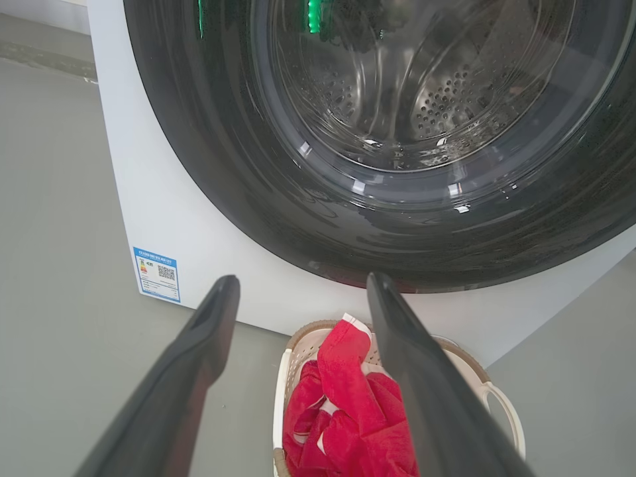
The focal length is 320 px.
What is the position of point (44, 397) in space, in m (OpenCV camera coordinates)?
(-0.398, 0.231, 0.427)

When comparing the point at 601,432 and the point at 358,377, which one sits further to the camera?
the point at 601,432

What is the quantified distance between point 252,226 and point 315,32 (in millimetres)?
210

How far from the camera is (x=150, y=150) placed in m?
0.380

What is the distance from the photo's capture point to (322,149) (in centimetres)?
37.8

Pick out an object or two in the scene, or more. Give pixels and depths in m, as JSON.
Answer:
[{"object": "perforated steel drum", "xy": [442, 99], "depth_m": 0.344}]

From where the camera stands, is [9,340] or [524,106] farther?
[9,340]

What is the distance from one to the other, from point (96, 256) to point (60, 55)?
37.00 inches

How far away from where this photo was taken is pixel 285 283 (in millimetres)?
486

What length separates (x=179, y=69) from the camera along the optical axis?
0.967 feet

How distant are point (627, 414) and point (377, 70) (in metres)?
0.892

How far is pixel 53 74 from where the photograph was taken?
45.54 inches

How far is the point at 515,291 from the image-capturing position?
43.1cm

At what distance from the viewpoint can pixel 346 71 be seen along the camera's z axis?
0.346 metres

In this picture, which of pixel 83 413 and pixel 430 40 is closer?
pixel 430 40

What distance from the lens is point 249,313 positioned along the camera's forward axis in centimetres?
55.1

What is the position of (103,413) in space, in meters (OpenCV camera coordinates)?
(-0.310, 0.254, 0.432)

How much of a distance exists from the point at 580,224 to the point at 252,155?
33.2 centimetres
